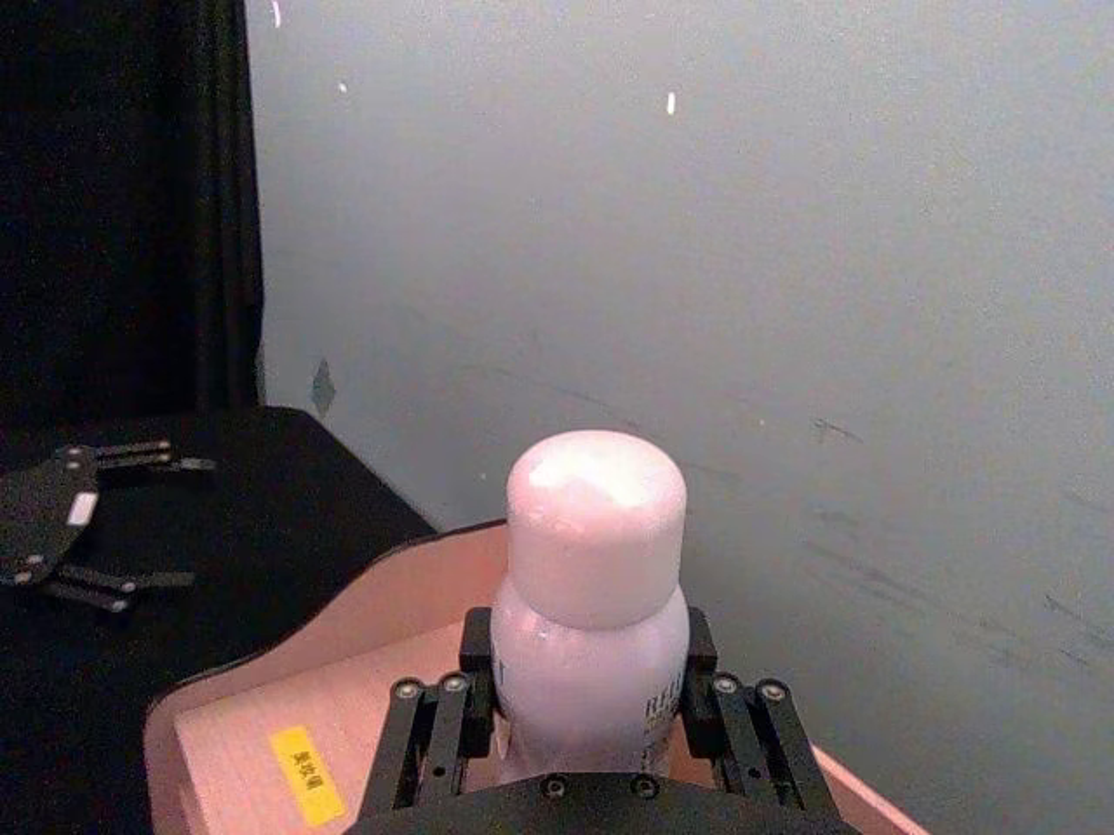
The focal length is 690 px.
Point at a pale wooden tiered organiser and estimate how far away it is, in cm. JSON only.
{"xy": [389, 627], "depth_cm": 34.3}
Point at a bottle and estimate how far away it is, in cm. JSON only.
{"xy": [589, 613], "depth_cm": 12.4}
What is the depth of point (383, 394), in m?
0.69
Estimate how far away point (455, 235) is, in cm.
55.0
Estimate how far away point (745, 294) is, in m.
0.35
